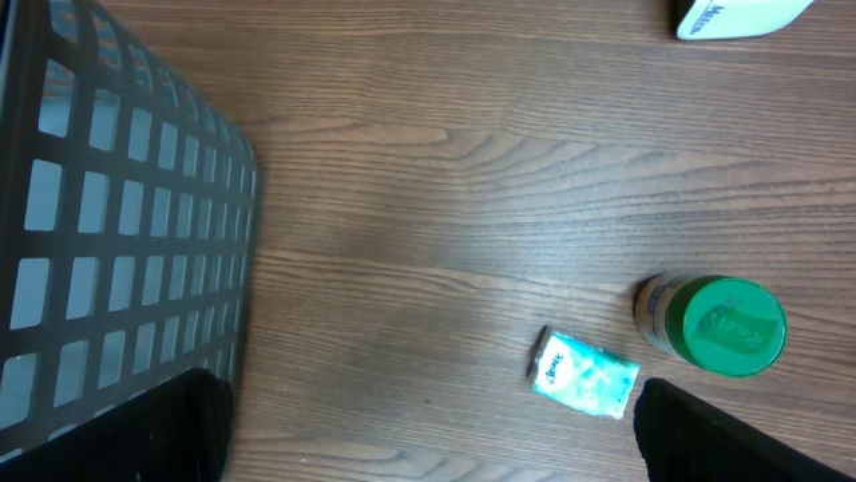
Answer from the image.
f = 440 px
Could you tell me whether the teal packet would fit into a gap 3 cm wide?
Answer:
No.
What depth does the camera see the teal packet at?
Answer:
34.3 cm.
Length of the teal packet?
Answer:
7.8 cm.
